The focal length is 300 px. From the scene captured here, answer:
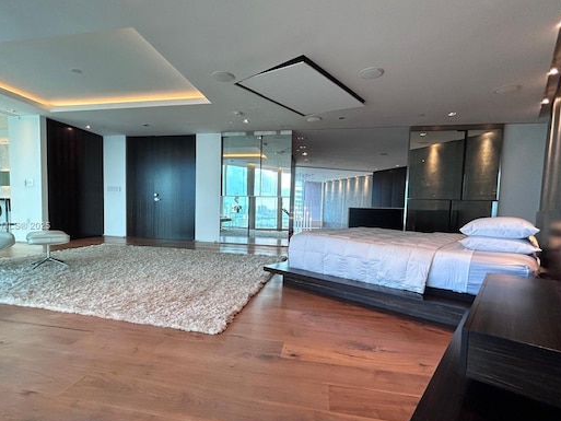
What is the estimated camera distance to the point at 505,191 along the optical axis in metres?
5.96

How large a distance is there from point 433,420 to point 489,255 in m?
1.96

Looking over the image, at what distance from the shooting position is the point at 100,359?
63.2 inches

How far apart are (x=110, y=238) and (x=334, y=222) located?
35.1 feet

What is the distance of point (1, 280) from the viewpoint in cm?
296

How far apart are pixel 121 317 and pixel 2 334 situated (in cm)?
72

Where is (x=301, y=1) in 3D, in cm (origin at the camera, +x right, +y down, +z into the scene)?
(14, -155, 235)

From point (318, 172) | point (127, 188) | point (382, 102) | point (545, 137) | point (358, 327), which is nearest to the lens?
point (358, 327)

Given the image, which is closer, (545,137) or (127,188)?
(545,137)

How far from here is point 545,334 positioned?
840 mm

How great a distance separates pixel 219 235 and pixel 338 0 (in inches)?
214

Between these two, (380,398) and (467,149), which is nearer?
(380,398)

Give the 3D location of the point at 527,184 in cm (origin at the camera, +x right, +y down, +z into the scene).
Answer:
(447, -46, 585)

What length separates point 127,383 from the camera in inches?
55.2

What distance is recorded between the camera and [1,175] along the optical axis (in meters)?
6.46

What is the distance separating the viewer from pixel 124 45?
3.41 m

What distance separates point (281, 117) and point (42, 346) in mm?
4813

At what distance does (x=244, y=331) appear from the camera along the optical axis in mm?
2063

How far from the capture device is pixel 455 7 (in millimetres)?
2453

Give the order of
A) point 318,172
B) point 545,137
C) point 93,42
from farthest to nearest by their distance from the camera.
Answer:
point 318,172, point 545,137, point 93,42

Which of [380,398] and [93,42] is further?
[93,42]

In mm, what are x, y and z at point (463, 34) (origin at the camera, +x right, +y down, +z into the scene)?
(1575, -1524, 2831)

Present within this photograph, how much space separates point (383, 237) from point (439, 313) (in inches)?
39.6
